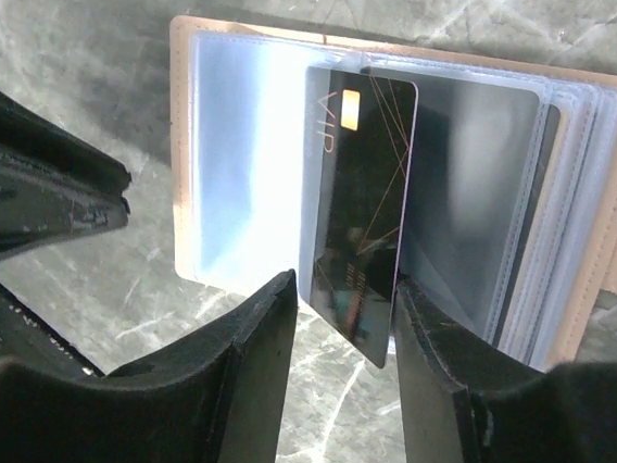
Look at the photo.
* **distance the point at 222,11 to the point at 458,378 (centimeters):** 16.1
* **which nearer the point at 62,89 vs the point at 285,39:** point at 285,39
* **spatial distance the point at 27,320 to the point at 366,305 (centimeters):** 24.8
* **viewer distance to the point at 458,378 (centimeters):** 6.7
